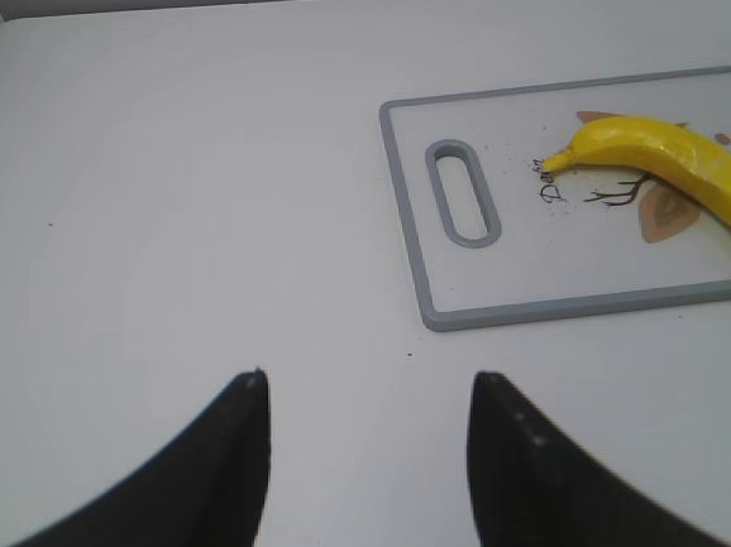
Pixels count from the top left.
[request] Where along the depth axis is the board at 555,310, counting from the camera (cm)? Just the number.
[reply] 39.2
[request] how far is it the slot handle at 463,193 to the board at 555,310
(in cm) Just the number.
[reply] 11.5
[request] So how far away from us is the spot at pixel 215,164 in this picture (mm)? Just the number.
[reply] 490
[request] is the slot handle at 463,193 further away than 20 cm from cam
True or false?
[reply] true
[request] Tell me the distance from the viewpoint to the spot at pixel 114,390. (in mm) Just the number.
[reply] 373
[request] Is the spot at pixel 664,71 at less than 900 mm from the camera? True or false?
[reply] true
